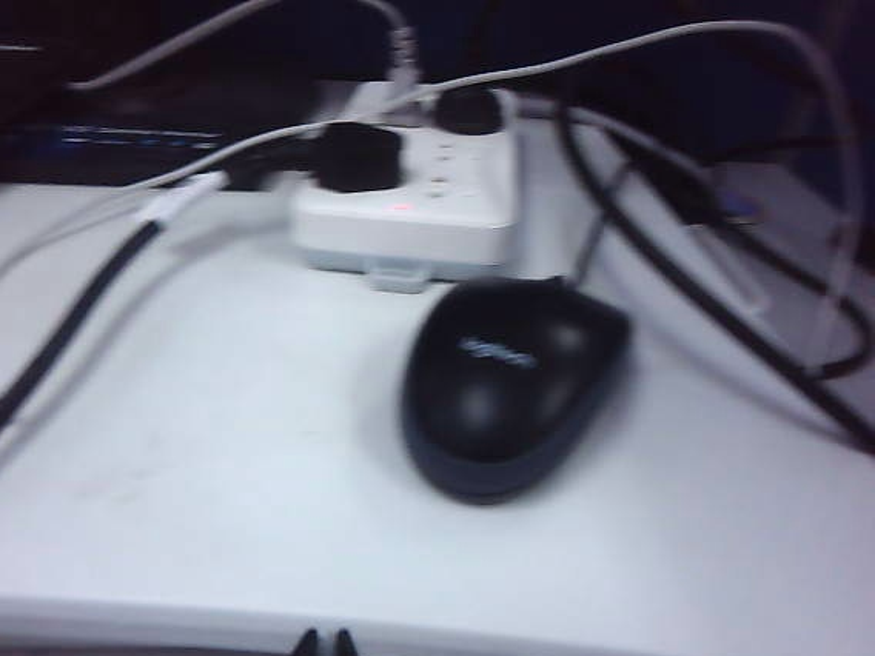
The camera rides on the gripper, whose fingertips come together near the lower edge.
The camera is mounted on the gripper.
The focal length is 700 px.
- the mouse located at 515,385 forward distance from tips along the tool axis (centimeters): 10.4
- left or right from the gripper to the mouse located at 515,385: right
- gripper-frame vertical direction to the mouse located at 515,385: down
